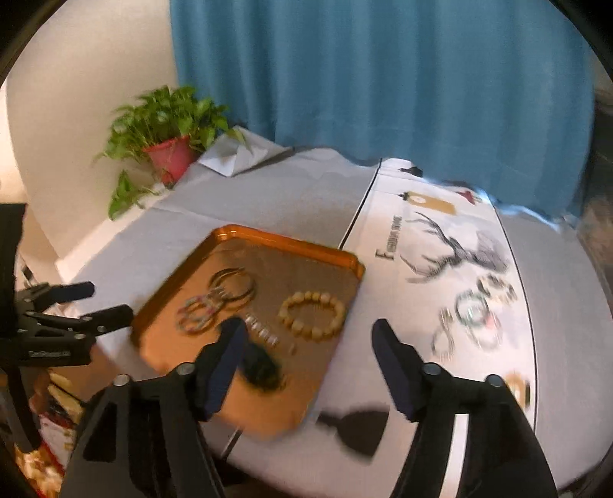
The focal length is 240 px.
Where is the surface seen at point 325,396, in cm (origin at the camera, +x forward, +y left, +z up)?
(19.6, -1.7, -13.0)

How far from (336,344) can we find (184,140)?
596 mm

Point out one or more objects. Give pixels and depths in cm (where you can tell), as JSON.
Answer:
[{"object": "stag", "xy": [452, 253], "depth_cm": 33.1}, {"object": "cream beaded bracelet", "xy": [312, 314]}]

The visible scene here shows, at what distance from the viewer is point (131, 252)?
1.242 ft

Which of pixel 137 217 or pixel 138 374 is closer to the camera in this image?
pixel 138 374

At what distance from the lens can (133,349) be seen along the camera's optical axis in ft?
0.75

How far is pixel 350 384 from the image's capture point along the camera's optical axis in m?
0.20

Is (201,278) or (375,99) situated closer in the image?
(201,278)

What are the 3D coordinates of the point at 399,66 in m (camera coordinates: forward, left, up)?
(0.394, -0.222, 0.465)

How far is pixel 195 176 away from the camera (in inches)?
22.99

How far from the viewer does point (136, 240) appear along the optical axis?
1.333 ft

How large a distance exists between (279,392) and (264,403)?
1.9cm

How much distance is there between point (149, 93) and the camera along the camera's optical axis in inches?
16.72

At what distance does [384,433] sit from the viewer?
16.2cm

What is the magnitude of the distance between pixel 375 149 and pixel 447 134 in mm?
200

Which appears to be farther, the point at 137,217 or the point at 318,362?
the point at 137,217

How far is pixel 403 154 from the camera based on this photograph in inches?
22.02
